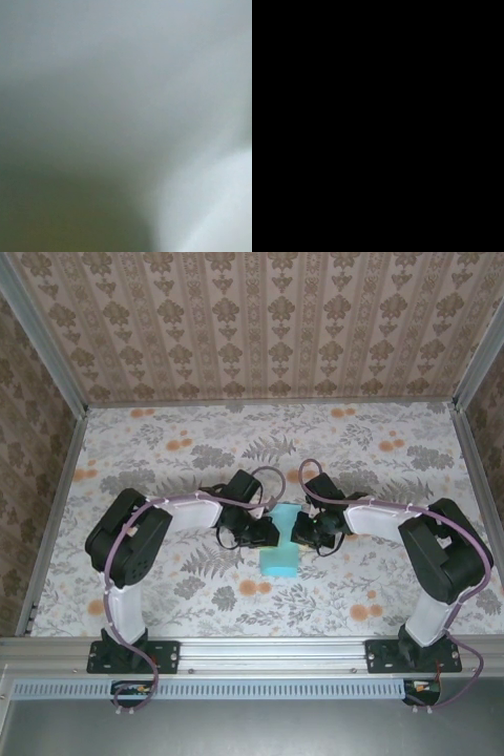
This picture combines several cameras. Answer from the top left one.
[request] camera to the sheet located at [114, 71] distance pls
[reply] 73 mm
[request] Camera-to-pixel [63, 184] range?
[reply] 74 mm
[request] Estimate the distance between the camera and pixel [30, 66].
[reply] 64 mm
[request] Find the depth of pixel [210, 11].
[reply] 81 mm
[request] How far away does pixel [51, 66] sit from the point where this was shot?
[reply] 66 mm
[request] What's the camera's distance to pixel [173, 95]?
[reply] 83 mm
[request] What depth does the camera see pixel [151, 208] at?
[reply] 89 mm
[request] Depth estimate for pixel [224, 163], please.
[reply] 100 mm
